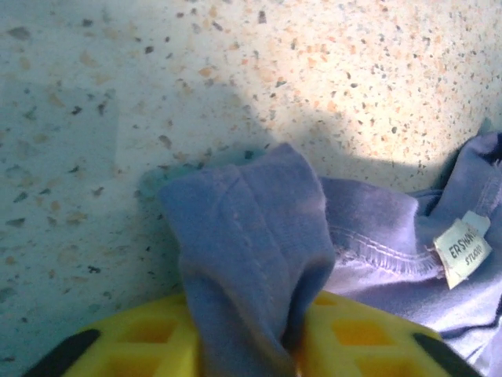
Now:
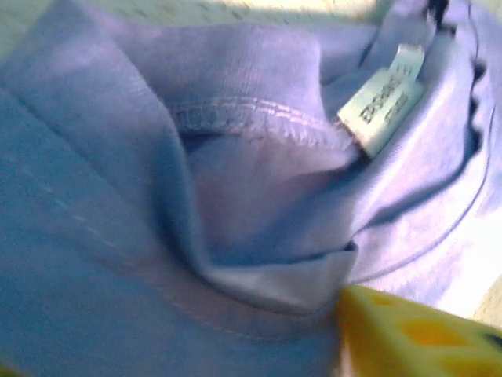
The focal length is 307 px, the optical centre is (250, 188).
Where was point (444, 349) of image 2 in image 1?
on the gripper
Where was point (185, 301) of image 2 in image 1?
moved
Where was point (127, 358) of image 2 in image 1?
on the gripper
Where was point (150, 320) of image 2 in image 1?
on the gripper
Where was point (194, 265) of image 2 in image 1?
moved
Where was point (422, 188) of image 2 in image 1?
out of view
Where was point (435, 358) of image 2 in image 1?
on the gripper
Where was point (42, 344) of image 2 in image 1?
on the gripper
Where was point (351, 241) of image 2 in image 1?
out of view
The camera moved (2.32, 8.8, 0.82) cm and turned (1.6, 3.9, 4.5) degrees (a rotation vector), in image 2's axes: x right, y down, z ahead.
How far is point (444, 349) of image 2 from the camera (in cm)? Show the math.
In image 1: it moves with the camera, so can't triangulate
Depth ≈ 5.8 cm
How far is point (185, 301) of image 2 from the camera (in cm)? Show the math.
In image 1: it moved, so can't triangulate
Depth ≈ 7.3 cm
